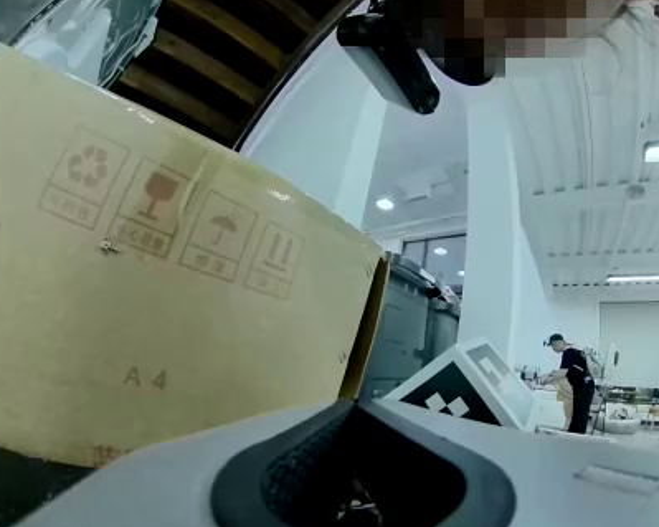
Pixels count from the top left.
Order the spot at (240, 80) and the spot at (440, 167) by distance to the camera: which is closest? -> the spot at (240, 80)
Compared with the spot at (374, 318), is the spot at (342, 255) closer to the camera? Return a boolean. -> true
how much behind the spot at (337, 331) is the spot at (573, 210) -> 185.6 cm
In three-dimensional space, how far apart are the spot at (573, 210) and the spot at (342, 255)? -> 346.2 cm
